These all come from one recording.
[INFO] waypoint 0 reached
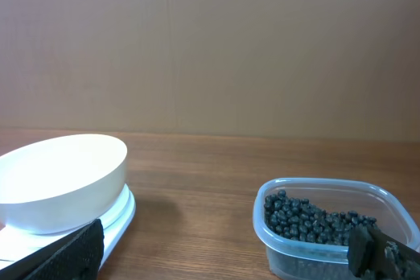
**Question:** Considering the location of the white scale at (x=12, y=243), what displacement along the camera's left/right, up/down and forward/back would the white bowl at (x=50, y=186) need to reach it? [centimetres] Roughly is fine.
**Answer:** 0cm to the left, then 6cm down, then 6cm back.

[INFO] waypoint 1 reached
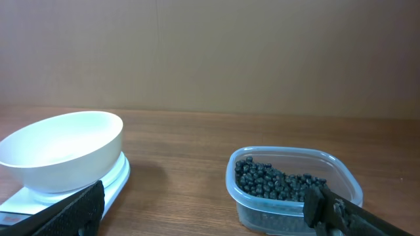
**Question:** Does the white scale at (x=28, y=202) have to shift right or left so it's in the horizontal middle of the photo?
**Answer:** Right.

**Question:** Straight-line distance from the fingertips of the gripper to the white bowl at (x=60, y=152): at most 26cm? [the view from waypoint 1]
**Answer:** No.

